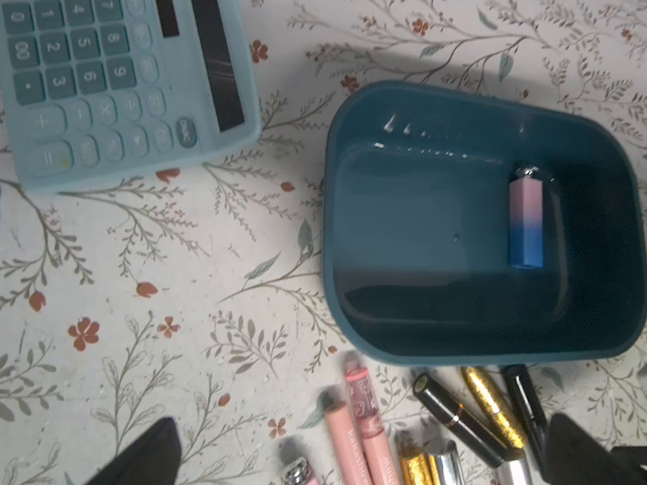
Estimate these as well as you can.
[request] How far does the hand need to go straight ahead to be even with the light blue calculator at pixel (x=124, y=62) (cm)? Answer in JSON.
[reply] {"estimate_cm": 18.6}
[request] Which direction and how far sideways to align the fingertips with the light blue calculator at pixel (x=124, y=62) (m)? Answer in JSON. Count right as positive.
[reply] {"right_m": -0.146}
